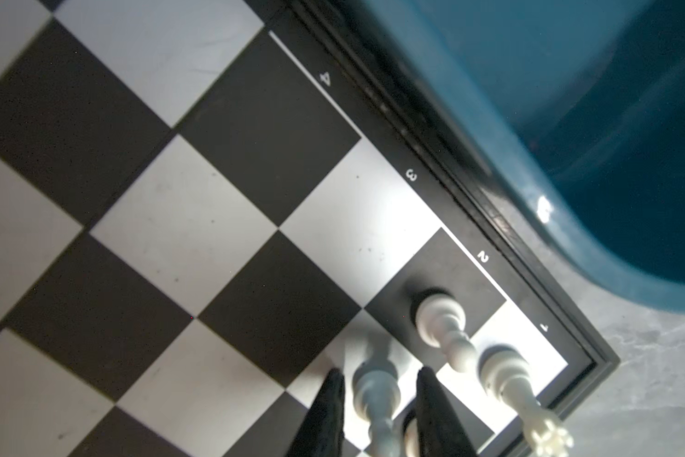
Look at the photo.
To avoid crossing, the arm entering from the image's left edge should take which object, the white rook at (510,378) or the white pawn at (376,393)? Return JSON.
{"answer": "the white pawn"}
If a vertical line is drawn on the image halfway between the white pawn at (376,393) and the white rook at (510,378), is the white rook at (510,378) to its right or left? Return JSON.
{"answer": "right"}
Stitching this image onto the left end of a panorama, would the dark blue tray at (620,81) sit nearer the stitch line than the far edge? Return JSON.
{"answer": "yes"}
